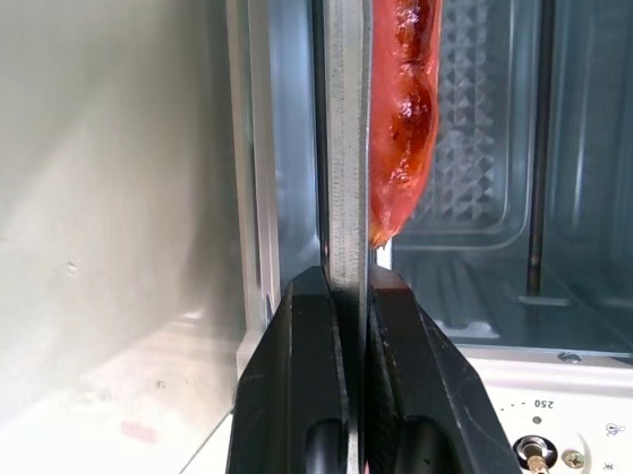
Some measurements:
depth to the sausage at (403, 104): 92 mm
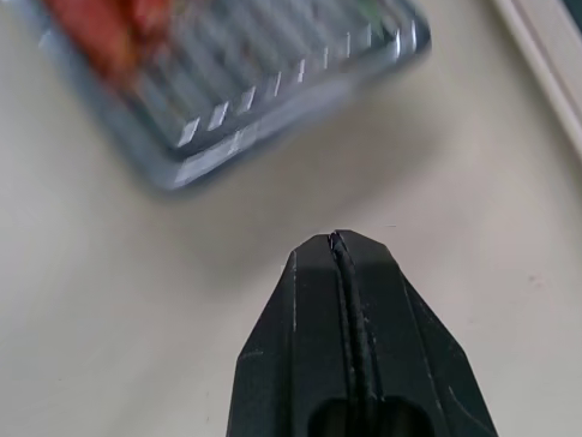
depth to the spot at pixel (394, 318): 67 mm
